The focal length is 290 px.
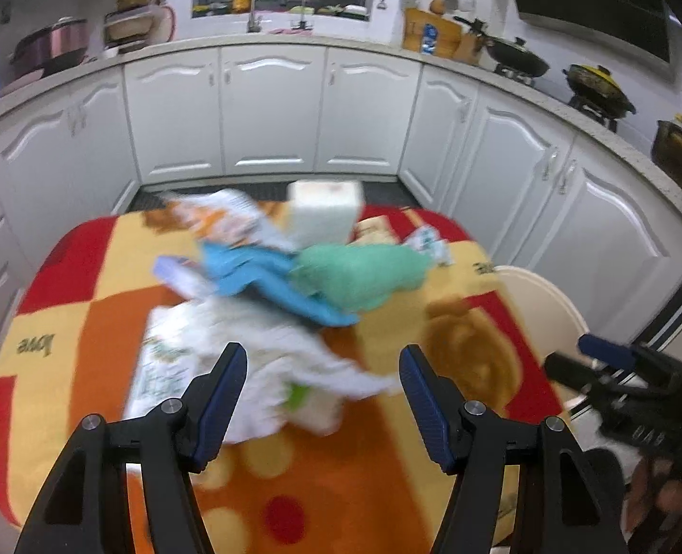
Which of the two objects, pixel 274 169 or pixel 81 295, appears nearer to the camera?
pixel 81 295

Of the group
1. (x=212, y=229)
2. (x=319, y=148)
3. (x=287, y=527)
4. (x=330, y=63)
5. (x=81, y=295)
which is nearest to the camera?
(x=287, y=527)

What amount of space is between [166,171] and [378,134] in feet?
3.54

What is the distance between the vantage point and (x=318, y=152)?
1363mm

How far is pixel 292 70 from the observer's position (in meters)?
1.03

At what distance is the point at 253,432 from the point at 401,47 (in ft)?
5.81

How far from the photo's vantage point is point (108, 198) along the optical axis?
87.1 cm

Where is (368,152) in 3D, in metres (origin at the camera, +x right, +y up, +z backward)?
(0.147, 0.642, -1.421)

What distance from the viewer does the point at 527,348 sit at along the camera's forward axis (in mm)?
253

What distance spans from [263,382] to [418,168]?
139.8cm

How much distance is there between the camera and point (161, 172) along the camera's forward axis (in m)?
1.19

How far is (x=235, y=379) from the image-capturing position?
0.10 metres

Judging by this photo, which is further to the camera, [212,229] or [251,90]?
[251,90]

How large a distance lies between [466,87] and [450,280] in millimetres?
996

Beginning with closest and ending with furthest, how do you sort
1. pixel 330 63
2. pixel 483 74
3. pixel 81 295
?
1. pixel 81 295
2. pixel 483 74
3. pixel 330 63

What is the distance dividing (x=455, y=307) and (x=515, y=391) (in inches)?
4.11

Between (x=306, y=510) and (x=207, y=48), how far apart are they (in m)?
1.41

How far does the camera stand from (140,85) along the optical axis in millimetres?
850

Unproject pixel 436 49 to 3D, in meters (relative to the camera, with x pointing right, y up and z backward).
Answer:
(0.552, 1.254, -1.202)

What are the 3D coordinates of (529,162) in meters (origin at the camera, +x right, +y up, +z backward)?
(0.567, 0.340, -0.695)

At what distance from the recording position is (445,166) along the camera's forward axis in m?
1.12

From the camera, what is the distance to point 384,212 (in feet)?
1.25

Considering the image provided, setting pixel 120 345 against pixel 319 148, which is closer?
pixel 120 345
